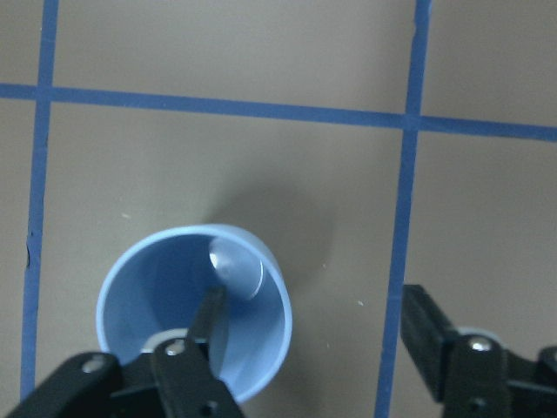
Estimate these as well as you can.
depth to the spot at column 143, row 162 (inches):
10
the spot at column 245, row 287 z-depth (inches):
10
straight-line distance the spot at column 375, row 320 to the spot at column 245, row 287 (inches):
3
